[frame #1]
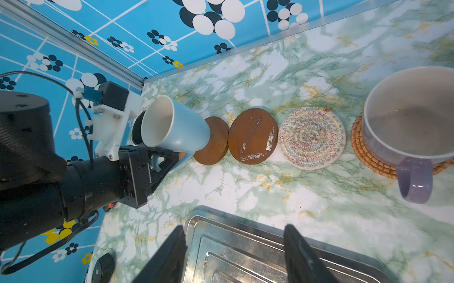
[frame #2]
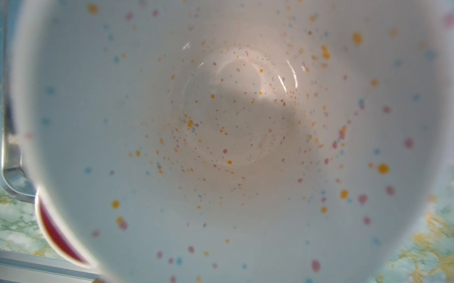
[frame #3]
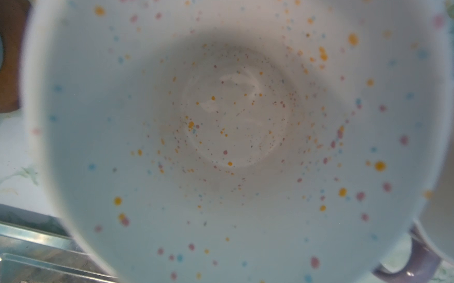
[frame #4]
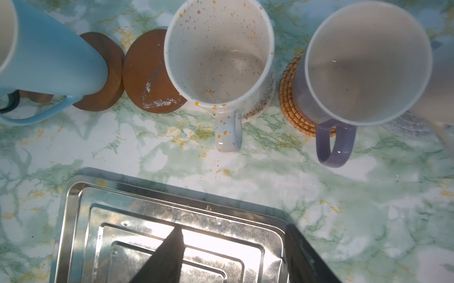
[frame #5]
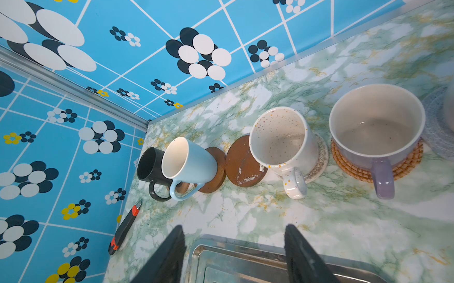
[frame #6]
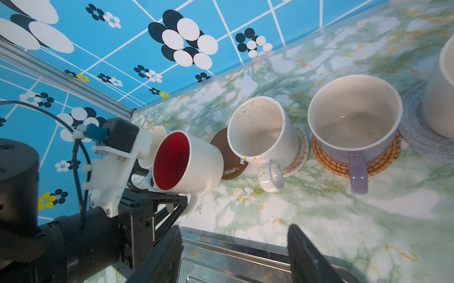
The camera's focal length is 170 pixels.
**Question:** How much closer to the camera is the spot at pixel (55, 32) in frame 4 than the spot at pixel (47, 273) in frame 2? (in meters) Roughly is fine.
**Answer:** 0.06 metres

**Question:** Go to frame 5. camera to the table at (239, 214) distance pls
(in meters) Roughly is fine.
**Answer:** ~0.36 metres

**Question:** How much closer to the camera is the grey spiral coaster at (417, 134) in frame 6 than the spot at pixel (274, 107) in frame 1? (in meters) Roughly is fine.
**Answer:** 0.13 metres

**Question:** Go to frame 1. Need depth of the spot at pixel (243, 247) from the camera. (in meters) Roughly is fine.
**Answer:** ~0.31 metres

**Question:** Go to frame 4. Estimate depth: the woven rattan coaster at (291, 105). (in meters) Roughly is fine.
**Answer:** ~0.22 metres

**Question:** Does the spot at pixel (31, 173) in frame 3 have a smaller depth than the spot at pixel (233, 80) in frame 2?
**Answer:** Nope

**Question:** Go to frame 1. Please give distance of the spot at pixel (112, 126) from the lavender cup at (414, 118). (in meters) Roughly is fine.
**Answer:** ~0.39 metres

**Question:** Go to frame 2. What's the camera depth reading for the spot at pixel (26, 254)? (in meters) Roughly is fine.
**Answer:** ~0.24 metres

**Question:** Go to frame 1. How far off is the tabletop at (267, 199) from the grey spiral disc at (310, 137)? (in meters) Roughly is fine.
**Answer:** ~0.12 metres

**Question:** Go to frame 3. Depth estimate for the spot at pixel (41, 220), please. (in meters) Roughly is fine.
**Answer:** ~0.18 metres

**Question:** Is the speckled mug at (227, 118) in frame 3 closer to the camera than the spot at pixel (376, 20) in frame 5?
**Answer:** Yep

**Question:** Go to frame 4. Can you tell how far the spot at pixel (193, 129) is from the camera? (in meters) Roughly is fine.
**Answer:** ~0.25 metres

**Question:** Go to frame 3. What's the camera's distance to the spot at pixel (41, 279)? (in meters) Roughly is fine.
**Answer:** ~0.19 metres

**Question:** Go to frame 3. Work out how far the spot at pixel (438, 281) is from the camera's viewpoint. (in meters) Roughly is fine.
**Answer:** ~0.18 metres

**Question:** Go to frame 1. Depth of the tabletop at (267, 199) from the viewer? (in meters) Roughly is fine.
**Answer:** ~0.31 metres

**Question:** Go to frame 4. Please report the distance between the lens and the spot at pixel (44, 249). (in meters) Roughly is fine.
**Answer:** ~0.30 metres

